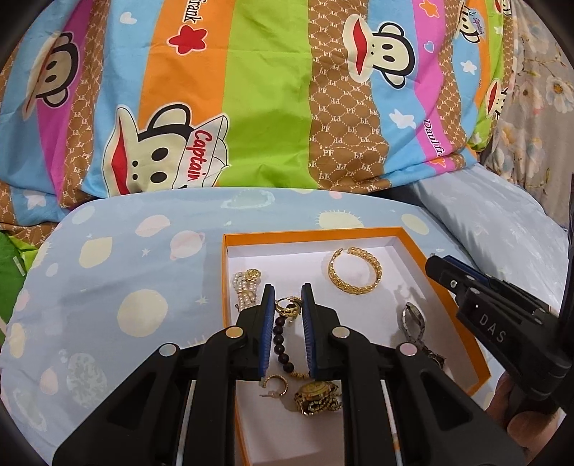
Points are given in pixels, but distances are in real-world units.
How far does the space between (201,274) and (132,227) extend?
0.121 metres

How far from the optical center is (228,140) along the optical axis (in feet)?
1.025

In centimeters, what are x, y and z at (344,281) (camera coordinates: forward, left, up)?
(21.1, -5.7, -4.8)

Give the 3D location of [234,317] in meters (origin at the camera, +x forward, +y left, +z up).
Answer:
(0.158, 0.041, -0.066)

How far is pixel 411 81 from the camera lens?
14.50 inches

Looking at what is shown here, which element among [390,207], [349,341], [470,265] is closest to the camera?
[349,341]

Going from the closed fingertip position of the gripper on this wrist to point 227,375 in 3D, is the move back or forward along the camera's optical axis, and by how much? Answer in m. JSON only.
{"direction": "back", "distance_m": 0.077}

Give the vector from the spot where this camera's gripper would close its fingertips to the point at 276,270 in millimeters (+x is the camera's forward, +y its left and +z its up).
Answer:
(81, 10, -2)

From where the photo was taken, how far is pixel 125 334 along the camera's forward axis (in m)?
0.134

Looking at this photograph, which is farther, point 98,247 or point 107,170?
point 107,170

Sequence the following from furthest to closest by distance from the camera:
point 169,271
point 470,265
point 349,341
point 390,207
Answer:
point 390,207
point 470,265
point 169,271
point 349,341

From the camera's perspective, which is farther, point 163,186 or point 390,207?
point 390,207

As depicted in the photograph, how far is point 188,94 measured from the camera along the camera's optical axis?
0.867 ft

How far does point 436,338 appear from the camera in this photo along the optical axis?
0.164 metres

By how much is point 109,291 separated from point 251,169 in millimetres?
246

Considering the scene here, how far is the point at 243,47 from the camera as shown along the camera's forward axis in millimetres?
273

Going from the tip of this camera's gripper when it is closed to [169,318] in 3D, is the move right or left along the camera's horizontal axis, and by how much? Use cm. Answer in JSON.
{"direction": "left", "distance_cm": 9.8}

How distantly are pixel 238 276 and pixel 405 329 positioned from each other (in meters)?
0.162

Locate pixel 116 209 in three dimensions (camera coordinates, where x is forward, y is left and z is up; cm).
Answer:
(24.2, 24.2, 3.2)

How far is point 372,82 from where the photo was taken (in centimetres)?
35.6

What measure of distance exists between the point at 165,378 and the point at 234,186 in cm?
28.5

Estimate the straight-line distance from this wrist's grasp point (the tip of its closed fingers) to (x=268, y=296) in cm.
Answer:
2.8

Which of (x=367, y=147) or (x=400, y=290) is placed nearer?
(x=400, y=290)

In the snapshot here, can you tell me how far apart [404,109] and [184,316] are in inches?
20.37

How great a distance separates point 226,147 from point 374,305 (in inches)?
11.66

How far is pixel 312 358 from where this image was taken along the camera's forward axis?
2.68 inches

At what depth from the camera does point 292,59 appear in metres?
0.295
